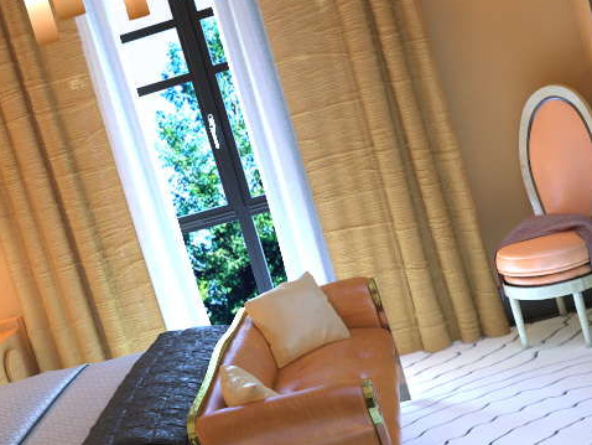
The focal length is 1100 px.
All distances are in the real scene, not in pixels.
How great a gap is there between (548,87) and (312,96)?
3.70 ft

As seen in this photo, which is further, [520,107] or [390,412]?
[520,107]

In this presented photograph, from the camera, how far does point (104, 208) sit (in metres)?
5.69

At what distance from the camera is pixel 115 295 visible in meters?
5.76

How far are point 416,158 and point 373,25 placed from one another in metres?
0.68

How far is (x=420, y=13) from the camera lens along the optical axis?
17.6 ft

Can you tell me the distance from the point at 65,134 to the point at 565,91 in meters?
2.50

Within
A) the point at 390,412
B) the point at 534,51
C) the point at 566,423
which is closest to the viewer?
the point at 390,412

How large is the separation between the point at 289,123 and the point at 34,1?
1847 millimetres

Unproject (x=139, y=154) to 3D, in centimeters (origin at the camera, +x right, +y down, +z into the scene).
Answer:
(-82, -36, 569)

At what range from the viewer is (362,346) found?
15.2ft

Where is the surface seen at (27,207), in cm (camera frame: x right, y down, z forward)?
(-140, -8, 566)

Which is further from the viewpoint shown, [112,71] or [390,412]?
[112,71]

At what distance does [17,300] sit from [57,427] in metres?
1.80

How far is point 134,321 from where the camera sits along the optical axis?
5.80 metres

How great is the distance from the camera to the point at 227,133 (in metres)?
5.97

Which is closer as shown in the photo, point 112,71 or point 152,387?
point 152,387

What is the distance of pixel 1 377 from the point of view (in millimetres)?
5507

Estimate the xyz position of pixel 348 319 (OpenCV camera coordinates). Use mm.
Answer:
(233, 433, 4960)

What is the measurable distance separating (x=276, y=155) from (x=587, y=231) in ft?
5.03

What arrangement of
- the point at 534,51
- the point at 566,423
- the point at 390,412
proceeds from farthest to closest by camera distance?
1. the point at 534,51
2. the point at 566,423
3. the point at 390,412

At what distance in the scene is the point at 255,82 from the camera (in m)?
5.50

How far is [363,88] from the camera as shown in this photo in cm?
541
